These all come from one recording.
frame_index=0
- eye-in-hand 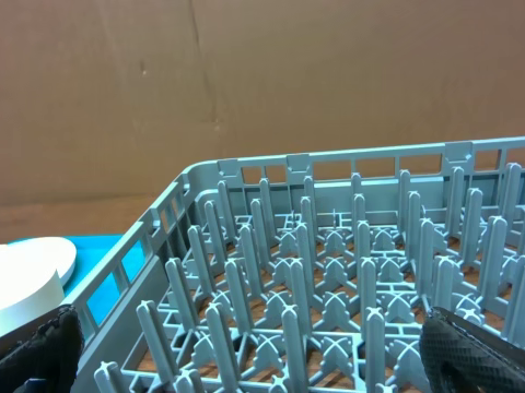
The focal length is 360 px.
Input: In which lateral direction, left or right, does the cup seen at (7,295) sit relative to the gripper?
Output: left
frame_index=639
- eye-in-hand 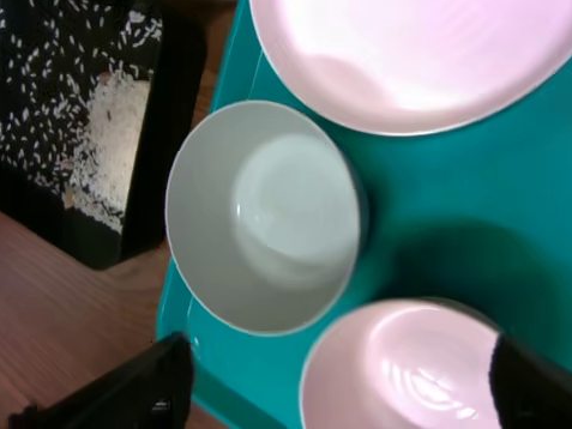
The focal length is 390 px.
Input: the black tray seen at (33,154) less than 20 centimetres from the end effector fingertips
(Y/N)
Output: N
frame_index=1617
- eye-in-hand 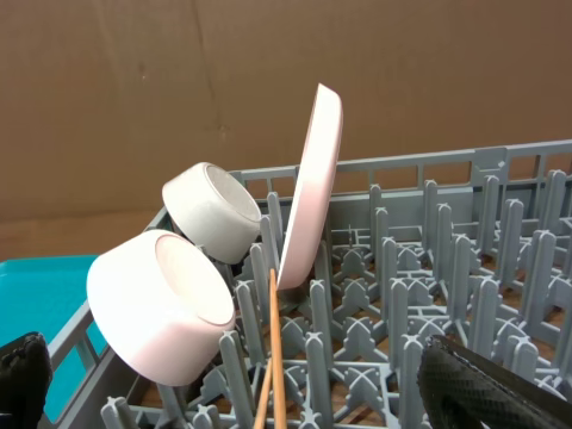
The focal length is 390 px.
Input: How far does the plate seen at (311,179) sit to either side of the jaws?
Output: right by 5.4 centimetres
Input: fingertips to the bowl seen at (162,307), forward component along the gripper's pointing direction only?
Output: 12.6 centimetres
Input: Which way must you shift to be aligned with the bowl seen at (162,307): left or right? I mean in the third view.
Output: left
